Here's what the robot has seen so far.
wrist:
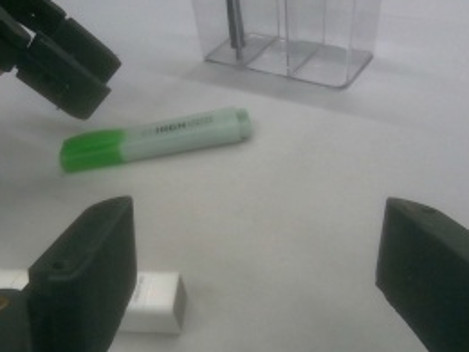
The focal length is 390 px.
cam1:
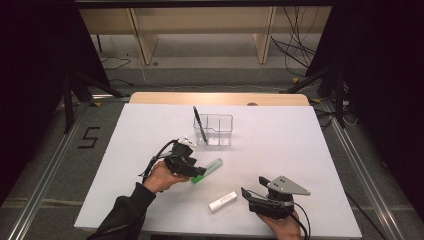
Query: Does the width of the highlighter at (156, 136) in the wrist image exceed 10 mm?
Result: Yes.
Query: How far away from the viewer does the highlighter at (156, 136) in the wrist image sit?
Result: ~249 mm.
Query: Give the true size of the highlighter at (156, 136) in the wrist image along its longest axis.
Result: ~121 mm.
